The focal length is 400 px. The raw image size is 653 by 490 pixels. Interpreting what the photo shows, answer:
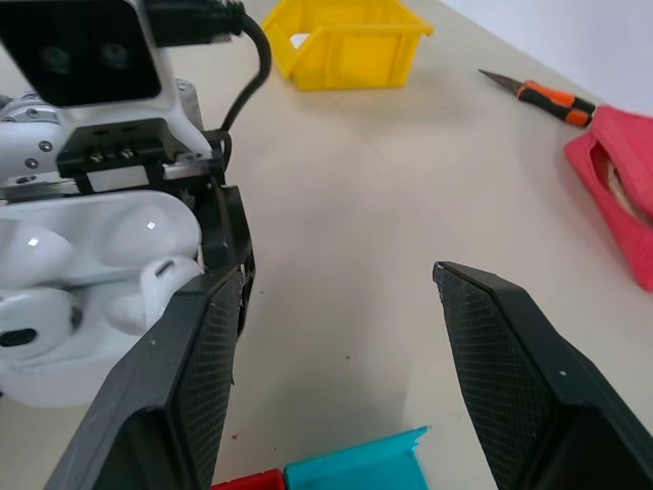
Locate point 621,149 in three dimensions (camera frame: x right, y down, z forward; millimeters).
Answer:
(325, -100, 425)

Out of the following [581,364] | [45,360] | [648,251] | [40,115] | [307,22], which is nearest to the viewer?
[581,364]

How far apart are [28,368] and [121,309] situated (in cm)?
2.6

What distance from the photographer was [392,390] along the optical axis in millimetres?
250

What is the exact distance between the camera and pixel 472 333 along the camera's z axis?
0.266ft

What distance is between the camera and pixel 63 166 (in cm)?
14.2

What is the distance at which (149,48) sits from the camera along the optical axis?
141mm

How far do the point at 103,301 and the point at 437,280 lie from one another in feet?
0.299

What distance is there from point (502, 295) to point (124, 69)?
0.142 meters

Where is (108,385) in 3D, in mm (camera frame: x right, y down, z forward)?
(-32, 21, 60)

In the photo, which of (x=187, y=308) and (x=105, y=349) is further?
(x=105, y=349)

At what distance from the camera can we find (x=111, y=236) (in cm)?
11.3

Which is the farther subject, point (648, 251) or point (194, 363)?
point (648, 251)

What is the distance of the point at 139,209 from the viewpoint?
0.381ft

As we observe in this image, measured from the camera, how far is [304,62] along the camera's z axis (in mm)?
464

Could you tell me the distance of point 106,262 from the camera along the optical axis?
0.112 meters

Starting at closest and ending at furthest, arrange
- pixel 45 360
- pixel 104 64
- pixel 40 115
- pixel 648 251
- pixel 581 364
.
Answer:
pixel 581 364 → pixel 45 360 → pixel 104 64 → pixel 40 115 → pixel 648 251

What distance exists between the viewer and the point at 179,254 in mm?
119

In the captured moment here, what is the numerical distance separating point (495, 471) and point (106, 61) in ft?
0.528

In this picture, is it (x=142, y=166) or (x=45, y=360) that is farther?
(x=142, y=166)

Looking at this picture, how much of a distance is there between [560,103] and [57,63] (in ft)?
2.063

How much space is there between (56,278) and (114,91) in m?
0.079

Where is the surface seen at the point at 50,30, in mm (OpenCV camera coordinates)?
(-82, -66, 123)
